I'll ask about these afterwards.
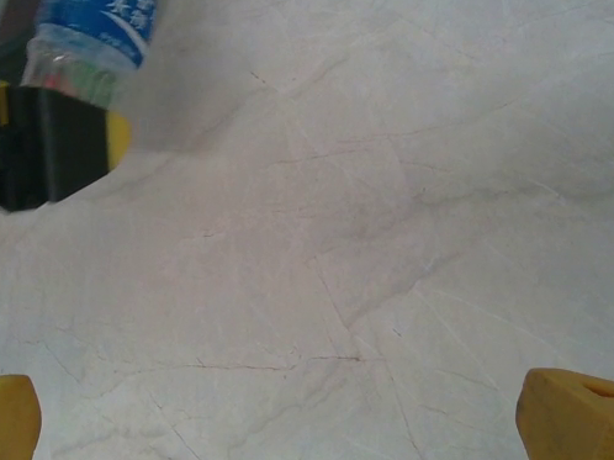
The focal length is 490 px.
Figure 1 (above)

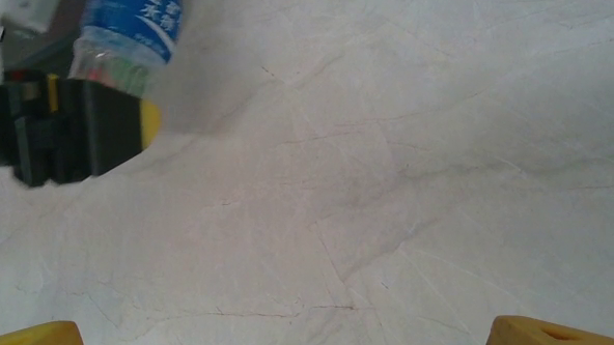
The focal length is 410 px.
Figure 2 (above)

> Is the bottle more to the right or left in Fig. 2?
Left
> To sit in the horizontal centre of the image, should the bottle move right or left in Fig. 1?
Right
